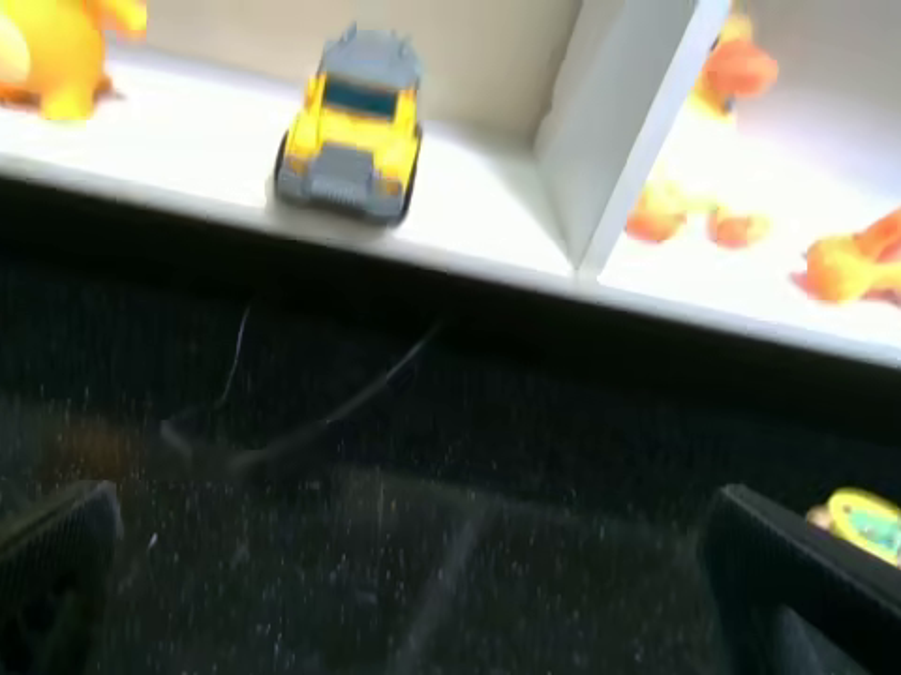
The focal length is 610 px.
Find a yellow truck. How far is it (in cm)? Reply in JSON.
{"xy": [351, 141], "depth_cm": 25.3}
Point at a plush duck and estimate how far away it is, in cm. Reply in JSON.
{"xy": [34, 45], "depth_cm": 27.9}
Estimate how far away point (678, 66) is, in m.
0.232
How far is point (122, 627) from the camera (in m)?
0.213
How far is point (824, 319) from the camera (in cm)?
29.9
